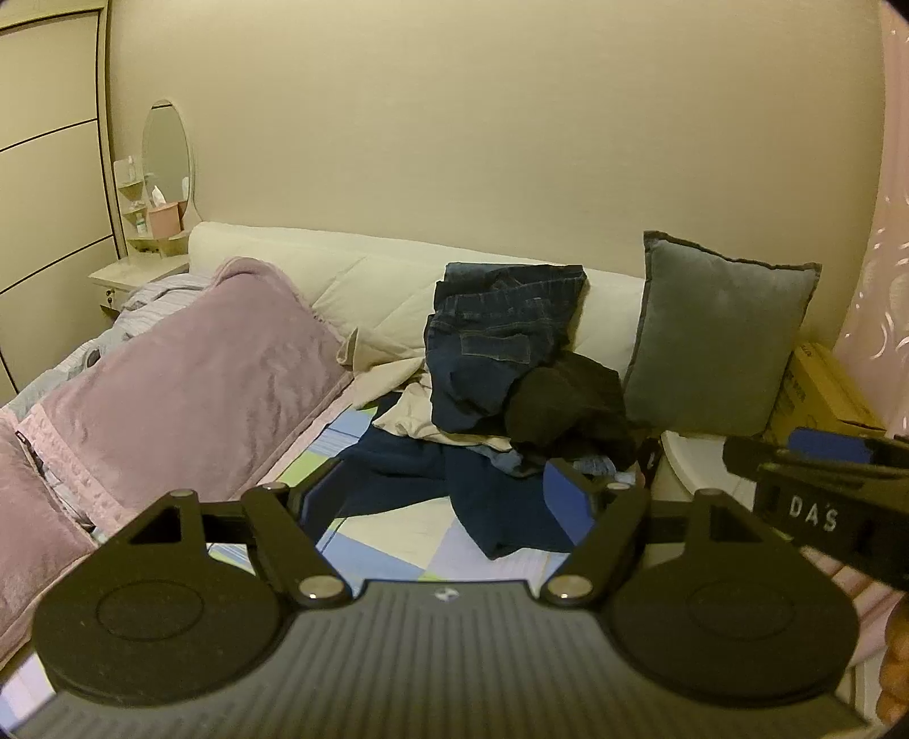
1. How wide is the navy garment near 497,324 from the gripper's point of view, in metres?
about 0.245 m
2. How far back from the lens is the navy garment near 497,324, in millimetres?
about 813 mm
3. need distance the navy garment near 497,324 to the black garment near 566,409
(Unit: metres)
about 0.233 m
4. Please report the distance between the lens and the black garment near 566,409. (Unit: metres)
about 0.657 m
